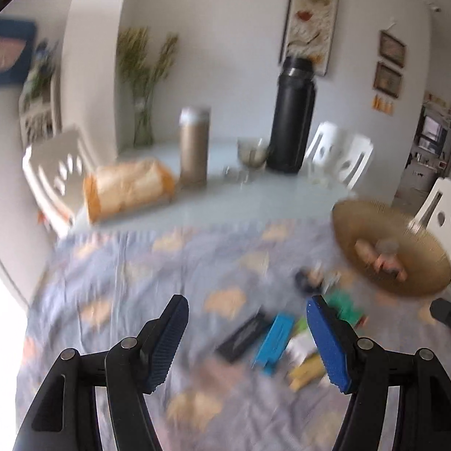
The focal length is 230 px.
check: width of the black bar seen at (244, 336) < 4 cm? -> yes
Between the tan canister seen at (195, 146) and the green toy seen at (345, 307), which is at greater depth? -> the tan canister
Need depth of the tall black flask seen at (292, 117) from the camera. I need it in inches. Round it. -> 22 in
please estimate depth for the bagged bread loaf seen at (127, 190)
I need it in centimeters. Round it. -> 39 cm
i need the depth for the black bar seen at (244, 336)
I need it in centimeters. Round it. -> 24 cm
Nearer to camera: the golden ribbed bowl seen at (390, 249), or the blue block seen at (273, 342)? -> the blue block
